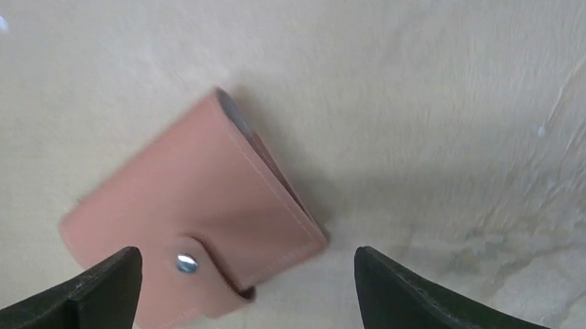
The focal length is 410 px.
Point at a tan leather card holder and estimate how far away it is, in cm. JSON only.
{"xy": [193, 221], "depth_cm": 16.5}
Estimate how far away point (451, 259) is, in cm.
16.2
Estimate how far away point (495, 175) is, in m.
0.15
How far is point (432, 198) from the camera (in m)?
0.16
